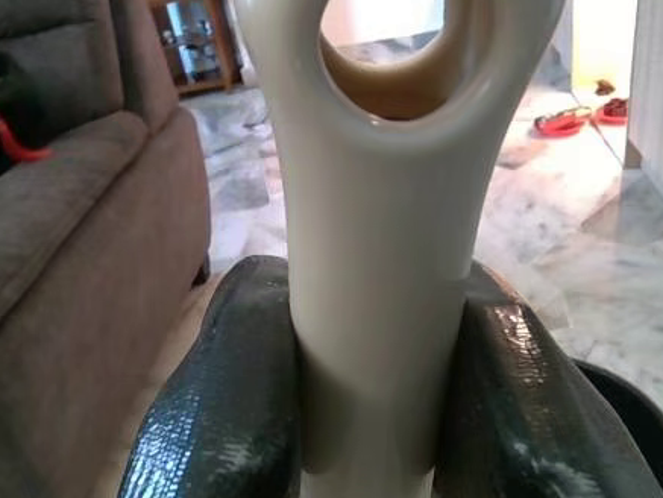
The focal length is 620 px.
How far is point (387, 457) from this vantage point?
0.08 meters

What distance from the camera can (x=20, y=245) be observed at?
0.85m

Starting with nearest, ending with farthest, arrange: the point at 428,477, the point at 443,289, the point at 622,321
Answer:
the point at 443,289 < the point at 428,477 < the point at 622,321

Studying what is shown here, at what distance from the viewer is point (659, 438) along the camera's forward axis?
2.336ft

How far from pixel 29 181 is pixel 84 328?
24.1 cm

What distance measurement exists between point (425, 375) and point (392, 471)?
1.8 cm

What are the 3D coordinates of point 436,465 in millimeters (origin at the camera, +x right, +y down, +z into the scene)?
(15, 31, 89)

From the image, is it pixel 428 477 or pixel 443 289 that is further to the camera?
pixel 428 477

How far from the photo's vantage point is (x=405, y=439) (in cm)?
7.8

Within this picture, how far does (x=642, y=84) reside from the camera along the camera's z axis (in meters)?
1.54

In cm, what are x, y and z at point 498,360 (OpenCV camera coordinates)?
(1.9, 1.3, 7.1)

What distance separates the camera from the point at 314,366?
0.07 metres

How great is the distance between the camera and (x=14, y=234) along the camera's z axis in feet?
2.79

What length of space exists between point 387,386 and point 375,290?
13 millimetres

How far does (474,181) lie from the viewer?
0.208 ft

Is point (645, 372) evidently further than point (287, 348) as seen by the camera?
Yes

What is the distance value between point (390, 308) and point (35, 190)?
3.162 ft

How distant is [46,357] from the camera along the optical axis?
87.4 centimetres

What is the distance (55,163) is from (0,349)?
1.046 feet

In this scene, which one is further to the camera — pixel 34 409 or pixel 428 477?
pixel 34 409

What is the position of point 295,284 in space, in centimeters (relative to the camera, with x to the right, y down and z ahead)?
(-0.4, 0.4, 6.9)

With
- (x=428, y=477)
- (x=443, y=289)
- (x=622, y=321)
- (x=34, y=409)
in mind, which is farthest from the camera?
(x=622, y=321)
